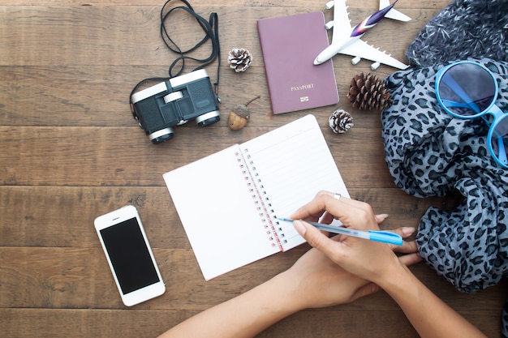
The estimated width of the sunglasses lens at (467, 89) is 6.3 cm.
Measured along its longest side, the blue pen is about 12.5 cm.
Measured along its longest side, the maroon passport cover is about 12.6 cm.
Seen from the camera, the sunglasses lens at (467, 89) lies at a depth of 59.3 cm.
